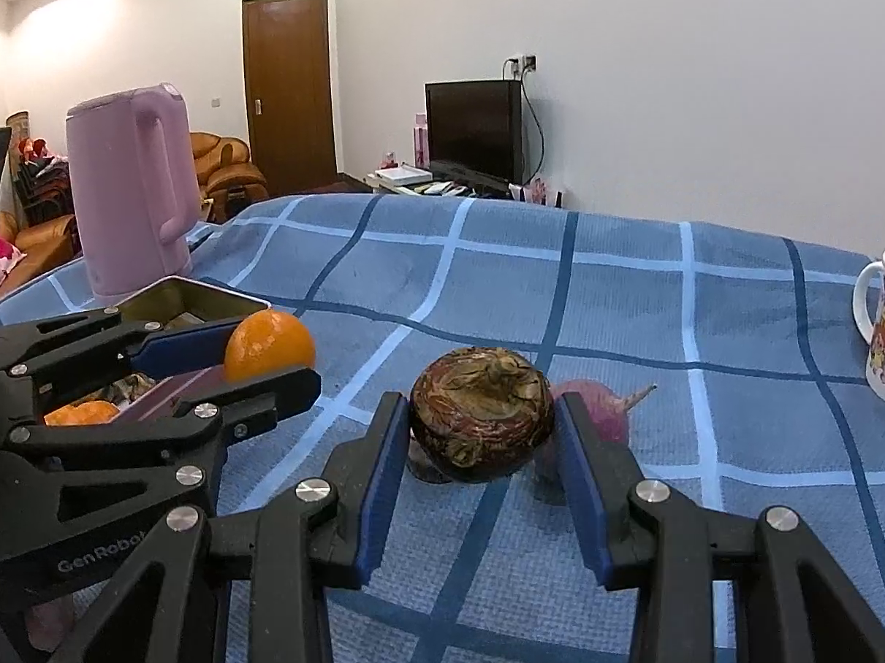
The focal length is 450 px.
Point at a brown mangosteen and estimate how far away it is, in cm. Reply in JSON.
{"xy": [482, 423], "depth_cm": 11.0}
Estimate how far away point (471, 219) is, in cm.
41.5
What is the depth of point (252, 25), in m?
3.33
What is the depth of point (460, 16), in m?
2.03
